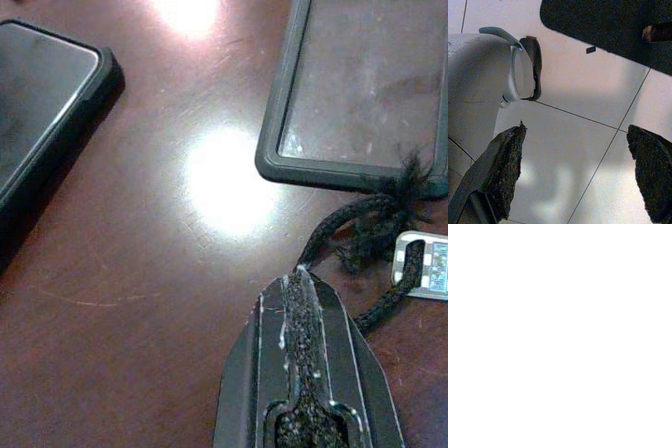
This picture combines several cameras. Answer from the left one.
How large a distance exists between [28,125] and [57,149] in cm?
1.5

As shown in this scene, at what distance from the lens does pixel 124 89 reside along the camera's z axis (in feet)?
0.557

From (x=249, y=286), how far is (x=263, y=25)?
0.113 metres

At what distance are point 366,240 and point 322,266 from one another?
16mm

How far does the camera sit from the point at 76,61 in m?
0.164

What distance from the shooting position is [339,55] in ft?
0.459

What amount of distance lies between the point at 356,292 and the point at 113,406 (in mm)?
82

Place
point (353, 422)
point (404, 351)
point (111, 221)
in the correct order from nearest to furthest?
point (353, 422), point (404, 351), point (111, 221)

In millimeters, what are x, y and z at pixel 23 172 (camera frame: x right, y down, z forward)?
(-75, -19, 145)

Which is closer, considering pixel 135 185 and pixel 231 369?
pixel 231 369

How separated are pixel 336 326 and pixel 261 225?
2.11 inches

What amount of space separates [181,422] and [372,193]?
90mm

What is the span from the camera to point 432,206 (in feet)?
0.376

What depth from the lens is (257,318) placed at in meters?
0.083

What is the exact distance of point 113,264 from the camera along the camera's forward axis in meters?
0.137

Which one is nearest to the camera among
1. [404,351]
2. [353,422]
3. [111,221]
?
[353,422]

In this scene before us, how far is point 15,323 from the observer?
13.8 cm

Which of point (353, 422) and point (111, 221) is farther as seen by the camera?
point (111, 221)

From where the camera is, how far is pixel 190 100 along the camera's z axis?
159 mm

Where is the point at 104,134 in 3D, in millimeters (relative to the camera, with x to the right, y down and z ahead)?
(-50, -38, 162)

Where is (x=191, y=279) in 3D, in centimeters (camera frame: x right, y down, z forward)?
(-1.1, 1.8, 12.8)

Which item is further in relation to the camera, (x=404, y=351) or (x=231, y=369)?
(x=404, y=351)

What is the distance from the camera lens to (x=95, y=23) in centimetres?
19.1
